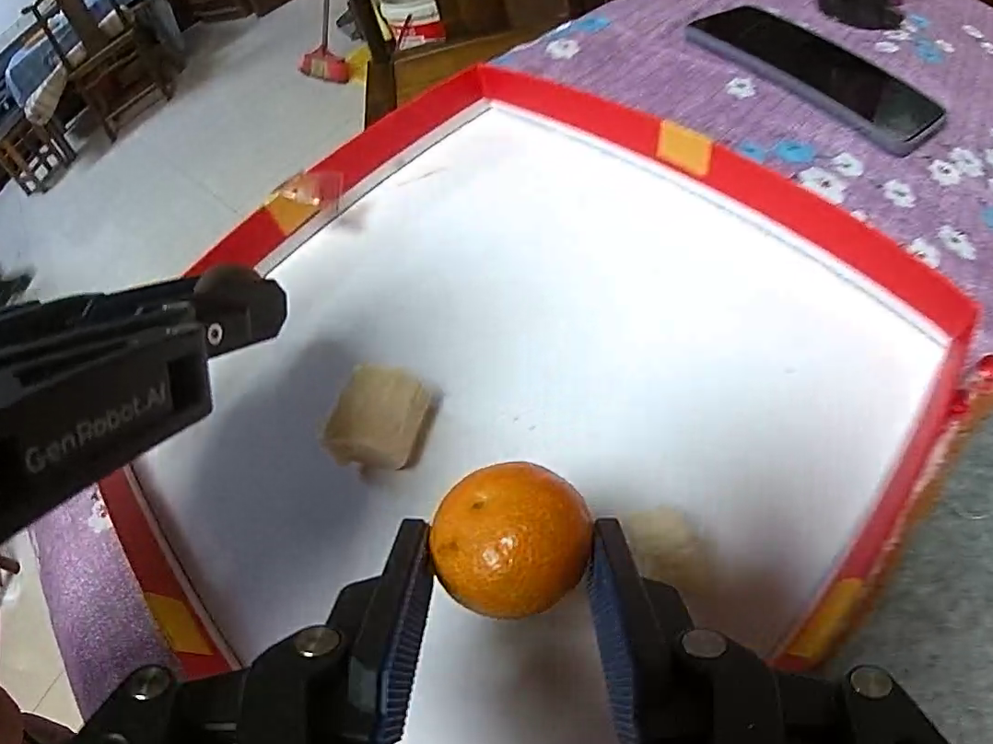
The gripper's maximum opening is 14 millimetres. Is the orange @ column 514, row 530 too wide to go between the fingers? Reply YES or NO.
YES

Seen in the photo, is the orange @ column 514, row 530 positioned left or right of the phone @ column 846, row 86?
Left

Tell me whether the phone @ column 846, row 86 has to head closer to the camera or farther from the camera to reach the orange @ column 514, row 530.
Closer

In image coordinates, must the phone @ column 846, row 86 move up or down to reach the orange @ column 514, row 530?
Down

